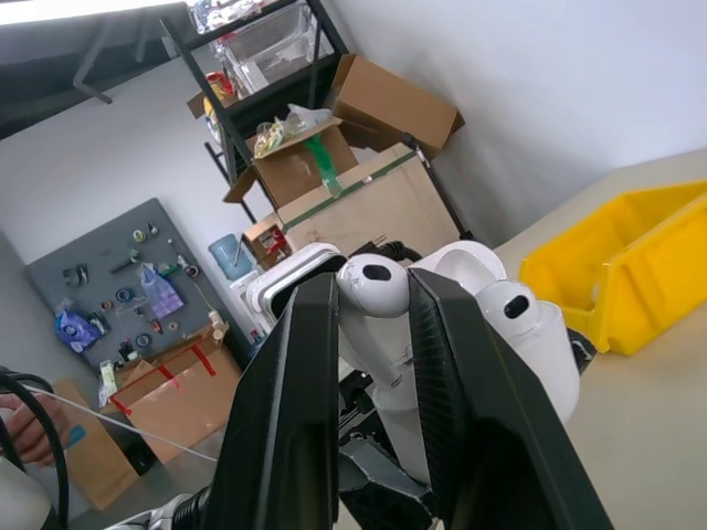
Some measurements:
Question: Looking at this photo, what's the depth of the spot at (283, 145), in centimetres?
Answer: roughly 103.5 centimetres

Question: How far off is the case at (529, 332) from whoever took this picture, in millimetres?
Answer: roughly 101 millimetres

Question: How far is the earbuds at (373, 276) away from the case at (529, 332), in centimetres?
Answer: roughly 3.9 centimetres

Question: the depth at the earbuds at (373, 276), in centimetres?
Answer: roughly 10.3 centimetres

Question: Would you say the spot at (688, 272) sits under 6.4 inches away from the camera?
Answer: no

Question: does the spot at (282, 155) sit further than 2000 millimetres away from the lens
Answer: no

